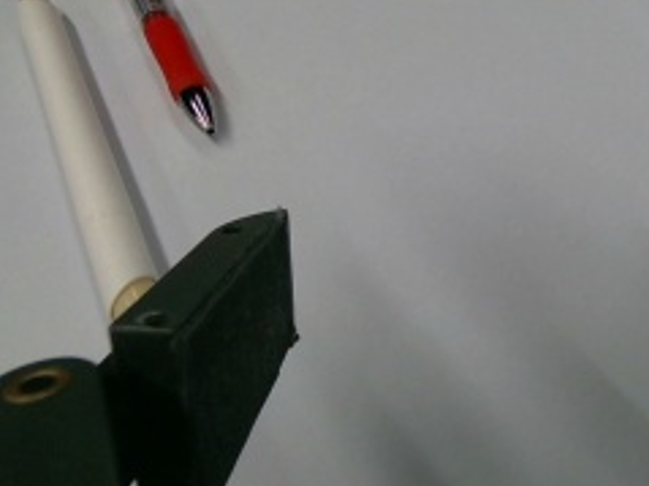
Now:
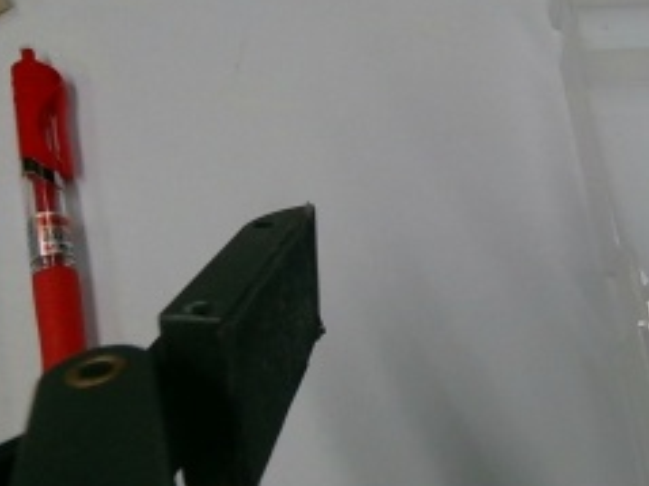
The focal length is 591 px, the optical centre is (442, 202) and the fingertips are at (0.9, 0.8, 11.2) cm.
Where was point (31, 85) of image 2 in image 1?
out of view
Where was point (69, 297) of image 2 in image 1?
[178, 36]
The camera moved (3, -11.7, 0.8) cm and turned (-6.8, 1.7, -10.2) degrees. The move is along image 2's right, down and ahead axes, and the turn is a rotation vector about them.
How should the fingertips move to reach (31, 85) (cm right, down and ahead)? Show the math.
Match in image 1: out of view, so can't triangulate
Estimated depth ≈ 20.1 cm
Right of the camera ≈ -14.2 cm
Down from the camera ≈ -4.0 cm
Offset = (right, down, depth) − fingertips = (-14.2, -4.0, 20.1) − (0.9, 0.8, 11.2) = (-15.1, -4.8, 8.9) cm
Between the fingers? no
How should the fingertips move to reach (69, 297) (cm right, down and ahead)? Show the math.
Match in image 1: (178, 36)
Lens distortion: small
With the camera's turn undone = (178, 36) rotated by (6.8, -1.7, 10.2) degrees = (186, -95)
Disparity in y = -95 − 297 = -392 px
Pixels from centre = -95 − 202 = -297 px
Depth = (focal length × move down − pixels from centre × move ahead) ÷ disparity = (591 × (-11.7) − (-297) × 0.8) ÷ (-392) = (-6914.7 − (-237.6)) ÷ (-392) = -6677.1 ÷ (-392) = 17.0 cm
Right of the camera ≈ -10.9 cm
Down from the camera ≈ 2.7 cm
Offset = (right, down, depth) − fingertips = (-10.9, 2.7, 17.0) − (0.9, 0.8, 11.2) = (-11.8, 1.9, 5.8) cm
Between the fingers? no
